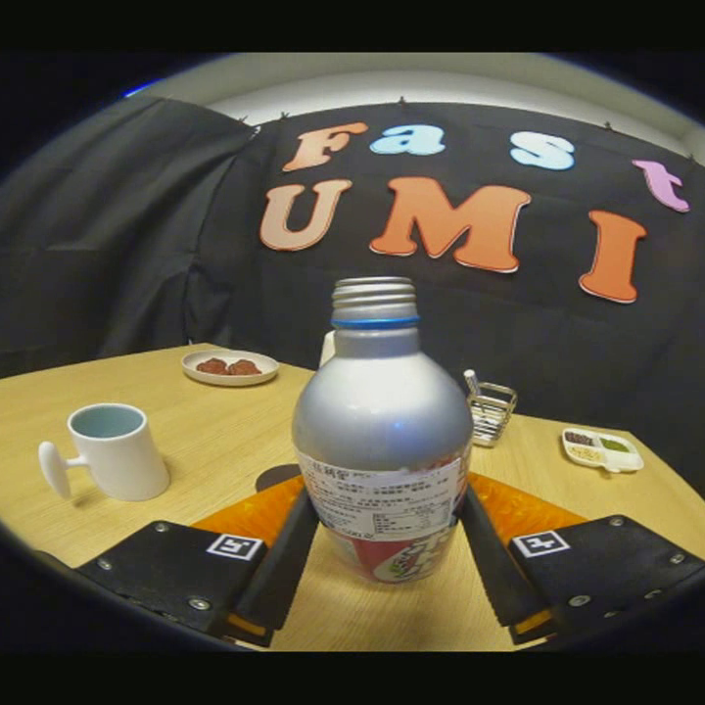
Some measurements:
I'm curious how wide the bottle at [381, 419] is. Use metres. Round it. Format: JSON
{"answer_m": 0.06}

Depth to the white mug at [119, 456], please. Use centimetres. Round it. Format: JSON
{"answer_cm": 19}

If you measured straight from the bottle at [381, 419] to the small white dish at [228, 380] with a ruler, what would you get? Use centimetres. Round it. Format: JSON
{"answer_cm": 54}

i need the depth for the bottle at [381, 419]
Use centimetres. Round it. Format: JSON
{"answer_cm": 9}

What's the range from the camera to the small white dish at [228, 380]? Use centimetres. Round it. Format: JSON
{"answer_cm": 55}

